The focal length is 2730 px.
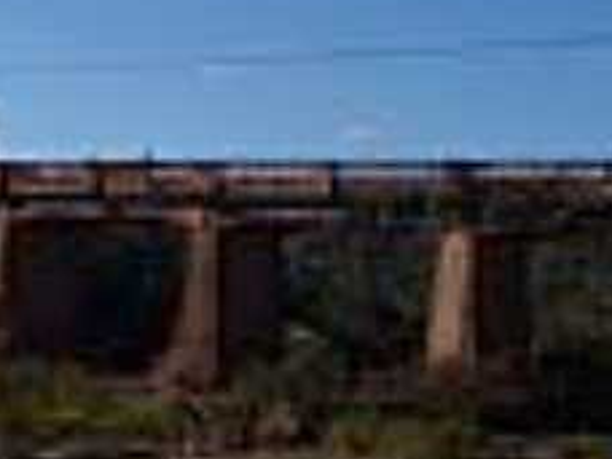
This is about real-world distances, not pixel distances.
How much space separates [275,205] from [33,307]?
8.47 metres

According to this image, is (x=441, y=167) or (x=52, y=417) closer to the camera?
(x=52, y=417)

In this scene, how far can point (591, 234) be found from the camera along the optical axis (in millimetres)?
65446

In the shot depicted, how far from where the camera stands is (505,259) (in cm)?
6639

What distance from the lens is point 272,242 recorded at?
233 feet

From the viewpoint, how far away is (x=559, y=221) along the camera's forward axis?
65.5m

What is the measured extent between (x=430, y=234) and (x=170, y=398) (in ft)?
65.2

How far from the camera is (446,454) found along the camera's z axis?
139 feet

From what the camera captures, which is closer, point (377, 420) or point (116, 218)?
point (377, 420)

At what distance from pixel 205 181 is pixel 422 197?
6.16 meters

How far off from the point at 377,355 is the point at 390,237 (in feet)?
11.7

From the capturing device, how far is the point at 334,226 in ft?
230

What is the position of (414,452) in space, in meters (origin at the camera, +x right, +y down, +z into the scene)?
(1.69, 3.46, 42.52)

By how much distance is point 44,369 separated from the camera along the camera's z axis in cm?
5110

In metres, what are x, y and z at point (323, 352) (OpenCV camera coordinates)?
(0.36, 2.56, 56.77)

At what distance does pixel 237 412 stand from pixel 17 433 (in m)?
5.72

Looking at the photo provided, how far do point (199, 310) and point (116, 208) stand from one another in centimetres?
413

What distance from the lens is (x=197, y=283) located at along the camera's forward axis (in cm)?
6970

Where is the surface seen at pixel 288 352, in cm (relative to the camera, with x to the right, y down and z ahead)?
(-41, 287, 6347)

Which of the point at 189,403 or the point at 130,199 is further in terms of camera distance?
the point at 130,199

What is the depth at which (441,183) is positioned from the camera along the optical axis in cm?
6723
